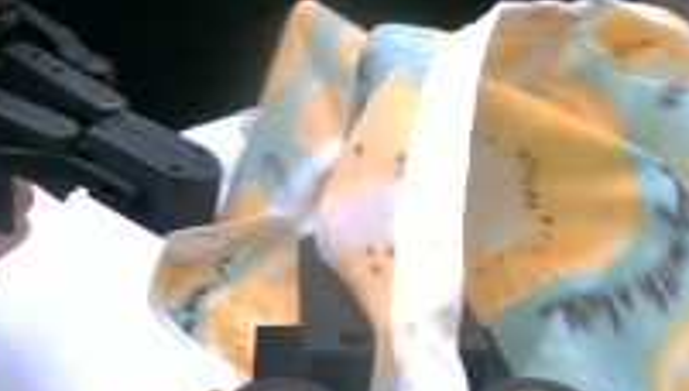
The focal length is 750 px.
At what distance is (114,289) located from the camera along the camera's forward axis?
1.422 ft

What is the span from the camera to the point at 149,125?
0.715 feet

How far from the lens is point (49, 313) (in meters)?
0.420

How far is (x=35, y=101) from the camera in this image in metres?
0.234

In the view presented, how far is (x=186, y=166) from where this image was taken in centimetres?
20.3

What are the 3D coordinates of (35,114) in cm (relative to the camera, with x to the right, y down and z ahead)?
(-8.9, -2.3, 21.0)

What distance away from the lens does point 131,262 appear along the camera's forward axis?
1.496 feet

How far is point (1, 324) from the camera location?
415mm

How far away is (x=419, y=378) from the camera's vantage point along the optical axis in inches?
3.26

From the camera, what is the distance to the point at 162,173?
199 millimetres
